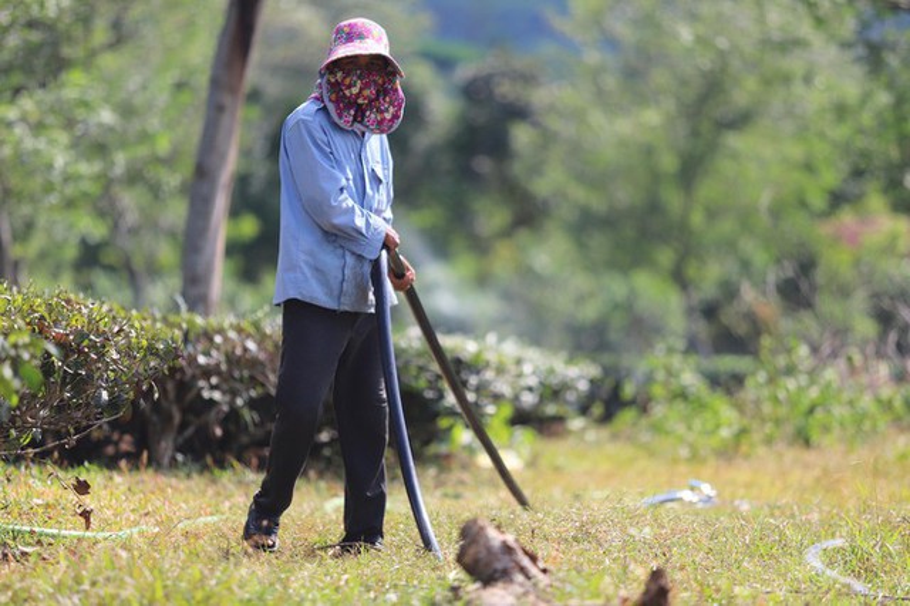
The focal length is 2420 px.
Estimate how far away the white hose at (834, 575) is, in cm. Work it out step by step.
Edges: (831, 539), (862, 595)
Physical span ≈ 21.7 cm
Span in the image = √((862 - 831)² + (595 - 539)²) = 64 px
Distance from the camera = focal length · physical span / span in the image = 2420 · 21.7 / 64 = 820.5 cm
